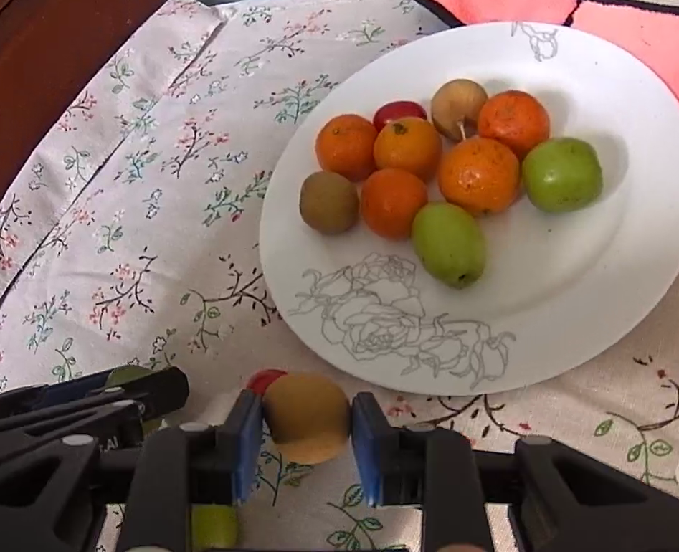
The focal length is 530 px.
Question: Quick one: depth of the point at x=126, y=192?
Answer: 35.2cm

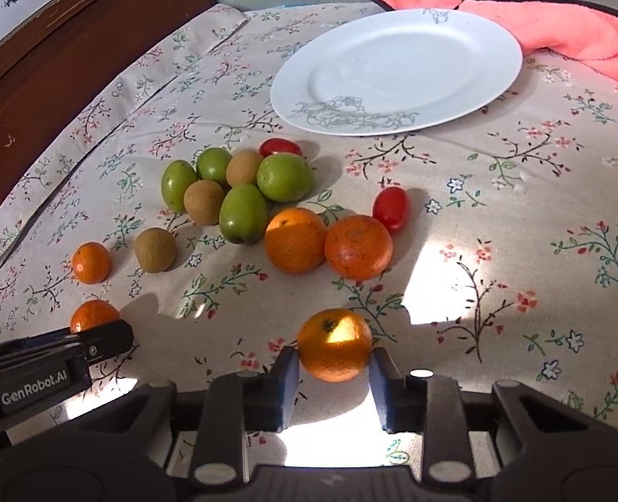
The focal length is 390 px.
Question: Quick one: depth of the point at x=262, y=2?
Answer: 51.6cm

